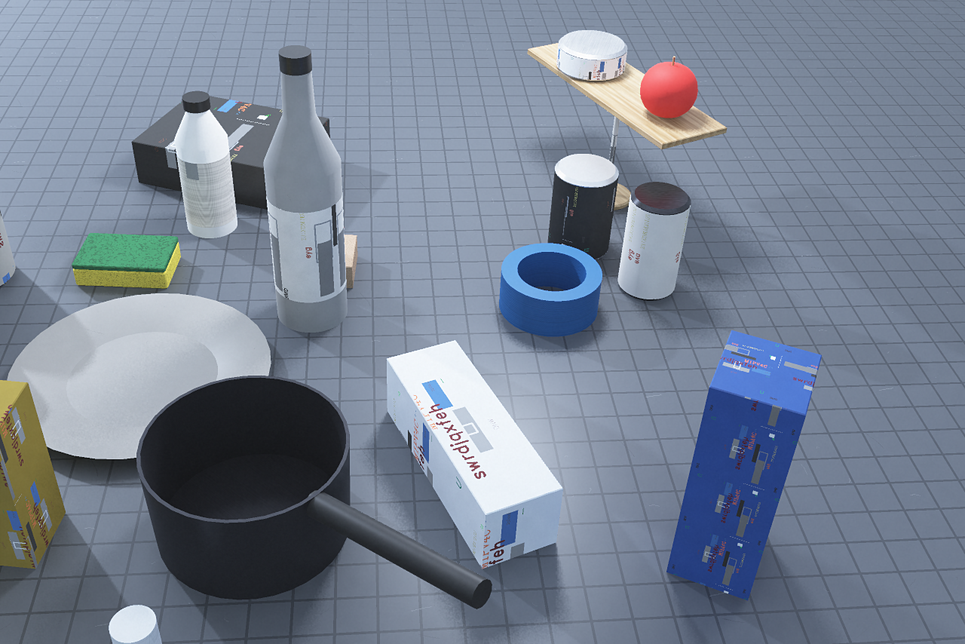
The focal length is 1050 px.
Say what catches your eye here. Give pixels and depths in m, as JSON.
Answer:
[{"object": "box", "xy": [741, 461], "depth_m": 0.789}, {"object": "bottle", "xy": [304, 206], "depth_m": 1.030}]

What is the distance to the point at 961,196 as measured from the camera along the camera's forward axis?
4.657 ft

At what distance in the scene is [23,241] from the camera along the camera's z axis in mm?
1237

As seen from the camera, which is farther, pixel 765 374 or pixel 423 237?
pixel 423 237

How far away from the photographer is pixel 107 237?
1.201 metres

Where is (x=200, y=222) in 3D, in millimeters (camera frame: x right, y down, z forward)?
(-335, -118, 1247)

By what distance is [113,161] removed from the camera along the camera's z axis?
1395mm

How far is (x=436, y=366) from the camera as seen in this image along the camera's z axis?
0.985 metres

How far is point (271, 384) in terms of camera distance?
92.4 centimetres

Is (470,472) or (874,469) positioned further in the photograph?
(874,469)

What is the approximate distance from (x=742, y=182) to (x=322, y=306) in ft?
2.078

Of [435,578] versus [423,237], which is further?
[423,237]

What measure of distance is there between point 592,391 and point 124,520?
0.462 metres

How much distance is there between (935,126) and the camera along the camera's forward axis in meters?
1.585

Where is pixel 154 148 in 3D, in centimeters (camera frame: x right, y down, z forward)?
(-41.0, -21.6, 131.3)

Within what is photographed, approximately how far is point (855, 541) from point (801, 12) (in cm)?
129.0

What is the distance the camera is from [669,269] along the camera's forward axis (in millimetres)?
1173

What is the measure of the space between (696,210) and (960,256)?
0.327 meters
